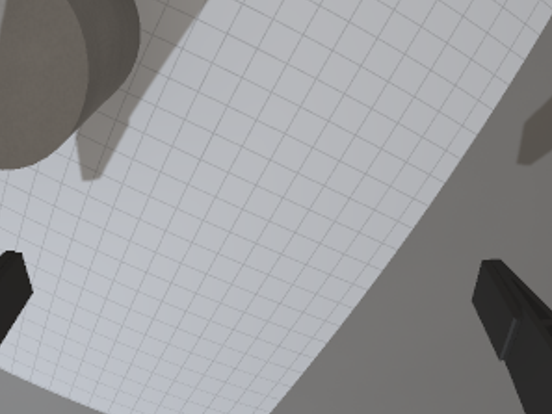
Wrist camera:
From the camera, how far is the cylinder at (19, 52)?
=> 7.8 cm
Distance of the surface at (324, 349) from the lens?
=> 16.5 cm
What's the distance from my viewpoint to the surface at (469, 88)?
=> 12.3 cm
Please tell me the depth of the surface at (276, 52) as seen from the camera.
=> 11.8 cm
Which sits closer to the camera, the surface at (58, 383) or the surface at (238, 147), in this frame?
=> The surface at (238, 147)
